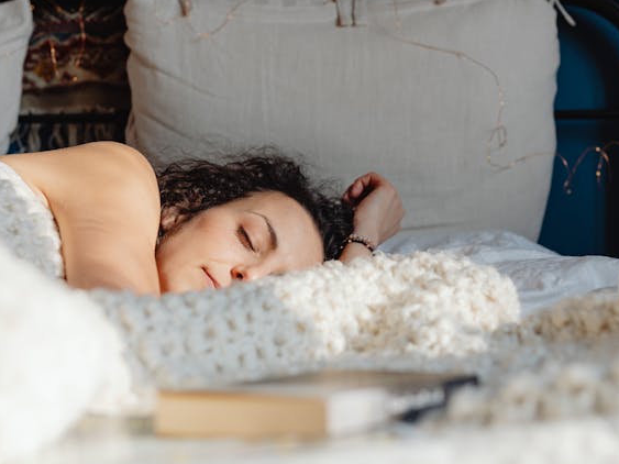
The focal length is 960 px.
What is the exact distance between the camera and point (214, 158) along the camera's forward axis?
5.87ft

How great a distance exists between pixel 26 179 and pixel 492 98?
0.93 meters

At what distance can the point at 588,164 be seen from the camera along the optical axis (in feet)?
7.18

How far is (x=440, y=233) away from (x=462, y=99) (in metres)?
0.26

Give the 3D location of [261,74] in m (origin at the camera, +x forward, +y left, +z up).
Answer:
(1.82, 0.09, 0.30)

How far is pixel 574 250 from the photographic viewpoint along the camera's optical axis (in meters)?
2.21

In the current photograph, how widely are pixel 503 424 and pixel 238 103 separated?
4.58 ft

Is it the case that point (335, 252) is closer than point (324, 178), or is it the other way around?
point (335, 252)

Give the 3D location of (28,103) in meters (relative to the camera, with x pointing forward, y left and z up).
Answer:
(2.09, 0.59, 0.27)

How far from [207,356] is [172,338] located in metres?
0.03

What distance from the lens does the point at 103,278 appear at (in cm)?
106

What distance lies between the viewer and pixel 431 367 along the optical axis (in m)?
0.69

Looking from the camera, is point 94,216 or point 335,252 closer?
point 94,216

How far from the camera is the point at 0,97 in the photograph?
6.17 feet

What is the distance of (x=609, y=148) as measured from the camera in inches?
85.7

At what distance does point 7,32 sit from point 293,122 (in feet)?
1.94

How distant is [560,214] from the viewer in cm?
221

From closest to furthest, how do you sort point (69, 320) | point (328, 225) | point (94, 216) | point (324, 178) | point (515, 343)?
1. point (69, 320)
2. point (515, 343)
3. point (94, 216)
4. point (328, 225)
5. point (324, 178)

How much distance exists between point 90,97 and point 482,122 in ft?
2.76

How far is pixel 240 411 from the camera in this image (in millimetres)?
514

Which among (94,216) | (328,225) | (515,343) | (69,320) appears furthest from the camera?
(328,225)

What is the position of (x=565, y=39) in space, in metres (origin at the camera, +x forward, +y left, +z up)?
(2.17, -0.59, 0.45)
